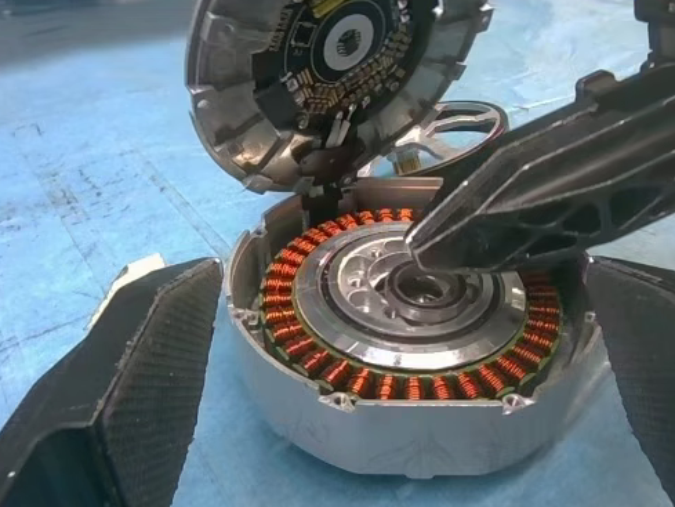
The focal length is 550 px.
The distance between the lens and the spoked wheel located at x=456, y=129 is 0.218 meters.
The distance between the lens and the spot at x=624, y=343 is 0.088 meters.
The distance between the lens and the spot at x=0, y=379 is 0.155 meters.
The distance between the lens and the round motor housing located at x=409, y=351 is 0.125 meters.
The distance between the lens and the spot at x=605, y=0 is 0.496 meters.
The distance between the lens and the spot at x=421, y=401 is 0.108 meters.
